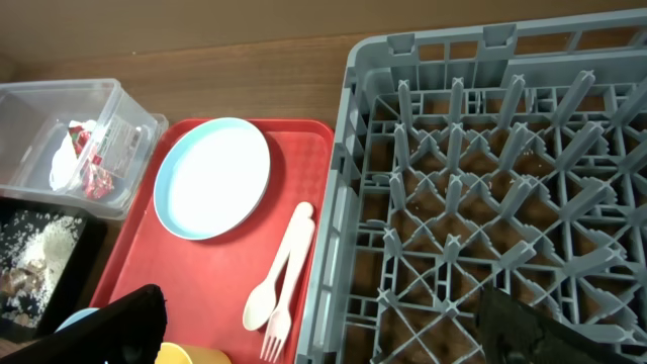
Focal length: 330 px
Q1. sideways offset the plate at (212, 178) vs gripper
(Unit: mm)
A1. Probably 156mm to the left.

Q2. how far r the fingers from the utensil at (261, 301)
(Unit: mm)
A2. About 297mm from the utensil at (261, 301).

Q3. Give the along-axis distance from the fingertip plane to the plate at (212, 178). (Unit: mm)
A3. 355mm ahead.

